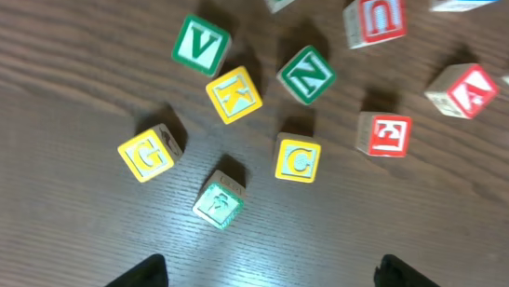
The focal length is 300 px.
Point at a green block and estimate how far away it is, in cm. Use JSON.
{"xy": [203, 44], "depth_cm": 19.8}
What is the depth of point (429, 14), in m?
0.230
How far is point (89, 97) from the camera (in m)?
0.230
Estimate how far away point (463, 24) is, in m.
0.234
